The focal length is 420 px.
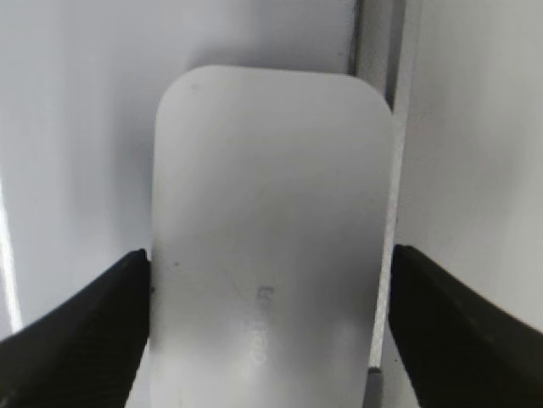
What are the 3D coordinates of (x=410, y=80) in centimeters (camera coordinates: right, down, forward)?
(4.5, -3.6, 13.8)

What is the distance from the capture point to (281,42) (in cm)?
13.2

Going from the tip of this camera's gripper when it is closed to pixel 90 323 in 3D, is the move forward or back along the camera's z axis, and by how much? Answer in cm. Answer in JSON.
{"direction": "back", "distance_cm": 4.0}

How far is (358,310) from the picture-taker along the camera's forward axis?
12.2cm

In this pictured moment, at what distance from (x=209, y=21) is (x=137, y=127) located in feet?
0.135

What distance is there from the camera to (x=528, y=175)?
148mm

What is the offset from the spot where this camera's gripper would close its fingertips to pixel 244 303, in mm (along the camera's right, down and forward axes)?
(-7, 7, -2)

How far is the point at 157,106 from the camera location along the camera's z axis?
5.40 inches

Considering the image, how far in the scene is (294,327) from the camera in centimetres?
12.1

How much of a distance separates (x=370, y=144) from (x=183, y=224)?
57mm

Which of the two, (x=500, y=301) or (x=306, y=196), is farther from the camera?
(x=500, y=301)

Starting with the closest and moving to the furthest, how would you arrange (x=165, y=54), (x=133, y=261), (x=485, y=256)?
(x=133, y=261) < (x=165, y=54) < (x=485, y=256)

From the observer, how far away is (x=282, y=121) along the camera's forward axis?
11.4 centimetres

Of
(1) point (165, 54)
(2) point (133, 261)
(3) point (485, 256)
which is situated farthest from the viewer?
(3) point (485, 256)

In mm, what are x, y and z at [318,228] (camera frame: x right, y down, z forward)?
(13, 11, 118)

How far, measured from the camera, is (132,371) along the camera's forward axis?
0.105 m

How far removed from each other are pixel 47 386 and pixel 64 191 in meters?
0.092

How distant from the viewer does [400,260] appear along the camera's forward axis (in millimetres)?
111

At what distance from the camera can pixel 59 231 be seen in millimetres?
147

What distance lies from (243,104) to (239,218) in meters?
0.031

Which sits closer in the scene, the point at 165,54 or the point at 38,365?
the point at 38,365

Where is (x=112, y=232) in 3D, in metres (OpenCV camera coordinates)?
(-0.057, 0.015, 0.147)

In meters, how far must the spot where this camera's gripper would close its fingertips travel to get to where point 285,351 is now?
0.023

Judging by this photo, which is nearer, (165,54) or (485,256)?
(165,54)

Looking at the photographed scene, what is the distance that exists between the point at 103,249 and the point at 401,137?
0.111 m

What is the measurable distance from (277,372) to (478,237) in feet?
0.288

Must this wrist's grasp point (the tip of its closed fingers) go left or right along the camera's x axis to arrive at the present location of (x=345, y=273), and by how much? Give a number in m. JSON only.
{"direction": "right", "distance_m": 0.022}
